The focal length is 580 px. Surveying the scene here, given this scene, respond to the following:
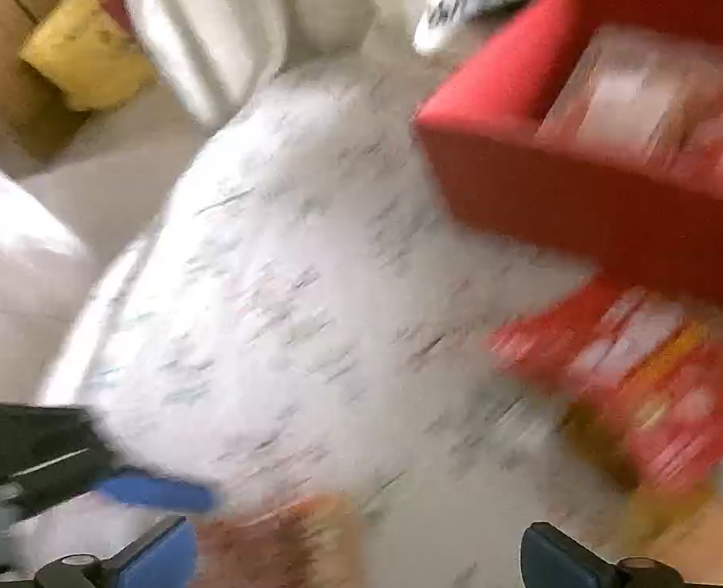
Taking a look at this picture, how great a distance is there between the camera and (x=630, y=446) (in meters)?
0.171

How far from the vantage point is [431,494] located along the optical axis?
0.224m

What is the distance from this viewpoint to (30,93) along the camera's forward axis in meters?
1.485

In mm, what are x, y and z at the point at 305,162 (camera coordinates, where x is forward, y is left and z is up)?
(397, 38, 90)

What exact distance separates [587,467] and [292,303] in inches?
7.04

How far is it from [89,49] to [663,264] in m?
1.563

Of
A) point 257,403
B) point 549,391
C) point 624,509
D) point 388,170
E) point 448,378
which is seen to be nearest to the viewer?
point 624,509

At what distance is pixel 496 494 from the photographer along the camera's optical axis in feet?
0.702

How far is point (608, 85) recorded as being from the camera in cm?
28.2

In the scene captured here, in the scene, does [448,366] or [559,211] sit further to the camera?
[448,366]

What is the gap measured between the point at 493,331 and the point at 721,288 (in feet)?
0.337

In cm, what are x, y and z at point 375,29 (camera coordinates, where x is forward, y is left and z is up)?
(44.1, -1.1, 21.3)

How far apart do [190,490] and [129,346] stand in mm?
158

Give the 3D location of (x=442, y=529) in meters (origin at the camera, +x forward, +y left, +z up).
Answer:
(0.214, -0.032, -0.090)

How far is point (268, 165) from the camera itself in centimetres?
41.4

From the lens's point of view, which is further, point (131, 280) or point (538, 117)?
point (131, 280)

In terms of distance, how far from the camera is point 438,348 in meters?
0.266

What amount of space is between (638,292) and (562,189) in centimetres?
5.7

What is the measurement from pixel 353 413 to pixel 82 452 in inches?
4.73

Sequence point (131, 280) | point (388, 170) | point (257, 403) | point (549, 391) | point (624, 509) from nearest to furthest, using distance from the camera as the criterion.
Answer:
point (624, 509) < point (549, 391) < point (257, 403) < point (388, 170) < point (131, 280)

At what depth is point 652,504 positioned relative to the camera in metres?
0.180

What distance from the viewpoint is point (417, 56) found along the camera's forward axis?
1.358 feet

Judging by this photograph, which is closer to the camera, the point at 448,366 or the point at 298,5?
the point at 448,366
